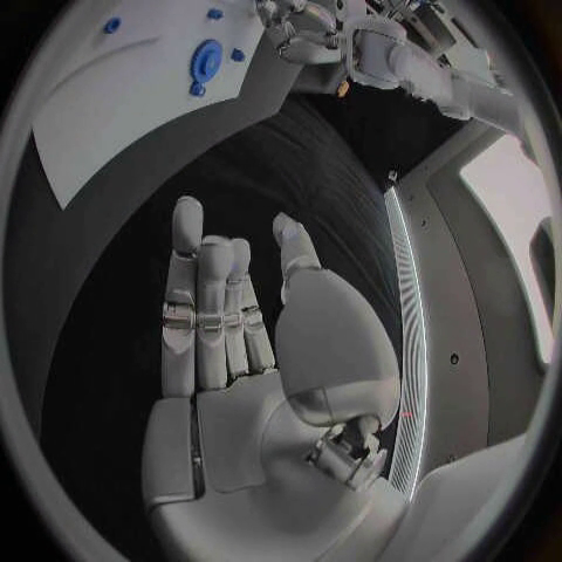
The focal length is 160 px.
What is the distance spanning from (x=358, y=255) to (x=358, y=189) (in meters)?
0.965

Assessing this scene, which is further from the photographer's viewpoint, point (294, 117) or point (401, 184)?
point (401, 184)

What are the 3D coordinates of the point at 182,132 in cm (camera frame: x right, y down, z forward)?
(-17.8, -22.6, 21.9)

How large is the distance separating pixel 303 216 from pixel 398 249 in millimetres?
1578

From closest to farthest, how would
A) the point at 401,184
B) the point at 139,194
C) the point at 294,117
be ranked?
the point at 139,194
the point at 294,117
the point at 401,184

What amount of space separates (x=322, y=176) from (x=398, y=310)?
4.162 feet

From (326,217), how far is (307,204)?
0.560 ft

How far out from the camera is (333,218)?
1122 millimetres

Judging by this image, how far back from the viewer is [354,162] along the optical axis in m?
1.988

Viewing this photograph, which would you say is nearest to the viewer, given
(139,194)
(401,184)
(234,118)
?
(139,194)

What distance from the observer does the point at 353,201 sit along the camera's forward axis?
4.660ft

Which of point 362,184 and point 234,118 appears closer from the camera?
point 234,118

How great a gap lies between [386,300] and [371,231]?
0.604 m

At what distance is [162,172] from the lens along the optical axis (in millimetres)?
240

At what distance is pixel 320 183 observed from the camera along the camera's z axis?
3.923 feet

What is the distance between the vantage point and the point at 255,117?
1.510ft

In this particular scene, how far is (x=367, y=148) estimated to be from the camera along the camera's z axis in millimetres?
2148

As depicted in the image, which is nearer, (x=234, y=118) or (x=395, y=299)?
(x=234, y=118)

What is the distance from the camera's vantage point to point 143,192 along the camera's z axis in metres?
0.218

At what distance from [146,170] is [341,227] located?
120.4 centimetres

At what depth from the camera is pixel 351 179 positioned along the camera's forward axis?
1634 mm

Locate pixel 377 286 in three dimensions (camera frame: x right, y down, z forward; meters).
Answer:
(0.857, 0.035, 1.178)

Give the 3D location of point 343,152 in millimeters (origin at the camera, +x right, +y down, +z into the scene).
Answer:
(963, -1469, 1860)
